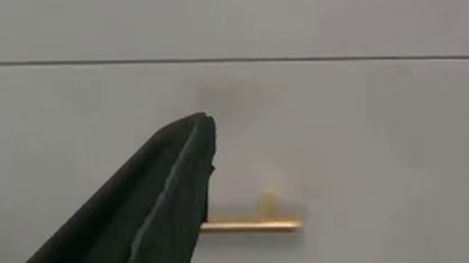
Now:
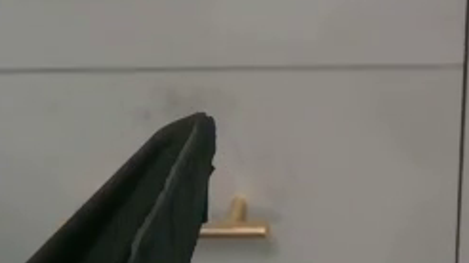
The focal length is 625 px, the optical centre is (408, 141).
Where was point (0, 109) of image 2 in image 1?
[28, 102]
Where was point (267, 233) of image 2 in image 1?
[297, 227]
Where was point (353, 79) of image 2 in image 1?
[388, 70]
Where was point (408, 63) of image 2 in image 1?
[444, 54]
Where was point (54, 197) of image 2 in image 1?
[79, 191]
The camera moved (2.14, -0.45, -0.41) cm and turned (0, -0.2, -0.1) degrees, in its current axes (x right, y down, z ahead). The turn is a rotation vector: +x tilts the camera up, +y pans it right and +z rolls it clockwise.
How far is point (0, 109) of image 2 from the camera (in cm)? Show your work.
Same point in image 1: (28, 102)
Lens distortion: too large to triangulate
Depth ~ 37.6 cm
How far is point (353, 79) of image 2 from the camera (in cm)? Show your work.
Same point in image 1: (388, 70)
Lens distortion: small
With the camera's turn undone = (388, 70) rotated by (0, 0.2, 0.1) degrees = (390, 70)
Shift in x = 390 - 353 = 37 px
Pixels from centre = 390 - 408 = -18 px
Depth = (focal length * move right - pixels from centre * move ahead) / shift = (625 * 2.14 - (-18) * (-0.41)) / 37 = (1337.5 - 7.38) / 37 = 1330.12 / 37 = 35.9 cm
